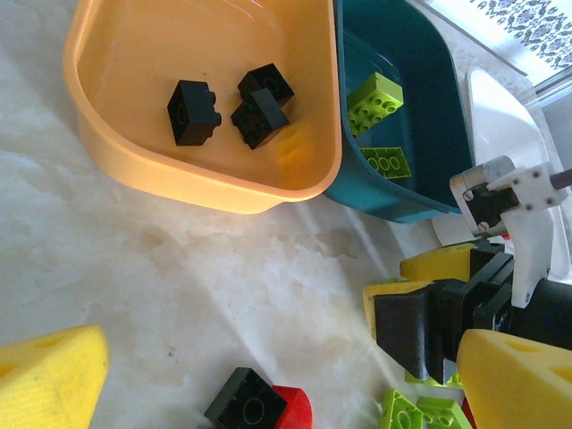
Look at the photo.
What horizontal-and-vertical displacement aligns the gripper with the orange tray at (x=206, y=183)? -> You'd go 4.1 cm left and 0.6 cm up.
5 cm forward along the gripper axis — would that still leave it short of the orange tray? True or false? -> True
